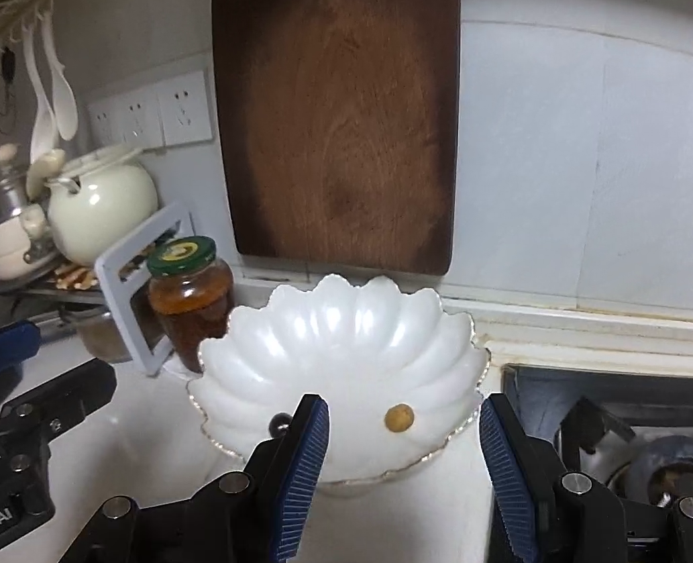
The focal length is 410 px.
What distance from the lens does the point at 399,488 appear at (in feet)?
1.05

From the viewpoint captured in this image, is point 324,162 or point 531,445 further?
point 324,162

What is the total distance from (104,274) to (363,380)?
0.30 metres

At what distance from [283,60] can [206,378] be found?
32.5 centimetres

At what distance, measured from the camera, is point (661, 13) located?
244 millimetres

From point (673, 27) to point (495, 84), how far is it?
202 mm

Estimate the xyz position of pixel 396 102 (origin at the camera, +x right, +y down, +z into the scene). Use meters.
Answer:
(0.043, -0.169, 0.364)

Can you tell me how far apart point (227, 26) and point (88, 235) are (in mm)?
286

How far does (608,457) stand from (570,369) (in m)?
0.13

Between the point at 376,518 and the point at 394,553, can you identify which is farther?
the point at 376,518

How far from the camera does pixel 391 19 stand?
32.5 centimetres

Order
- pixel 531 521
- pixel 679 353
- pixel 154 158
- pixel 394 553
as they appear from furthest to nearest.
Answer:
pixel 154 158
pixel 679 353
pixel 394 553
pixel 531 521

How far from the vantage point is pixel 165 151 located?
518mm

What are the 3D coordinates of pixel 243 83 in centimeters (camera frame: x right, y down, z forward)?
(-11.7, -21.3, 40.5)

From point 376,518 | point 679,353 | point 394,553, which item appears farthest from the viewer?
point 679,353

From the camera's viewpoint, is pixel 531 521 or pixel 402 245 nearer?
pixel 531 521

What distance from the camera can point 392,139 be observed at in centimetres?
38.4

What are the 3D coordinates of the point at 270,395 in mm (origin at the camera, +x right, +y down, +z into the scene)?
(-83, 119, 423)

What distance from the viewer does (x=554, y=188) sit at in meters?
0.38

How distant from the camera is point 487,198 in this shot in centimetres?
41.1

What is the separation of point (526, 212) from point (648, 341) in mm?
230

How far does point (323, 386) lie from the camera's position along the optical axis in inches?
16.87

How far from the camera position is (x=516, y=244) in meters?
0.42
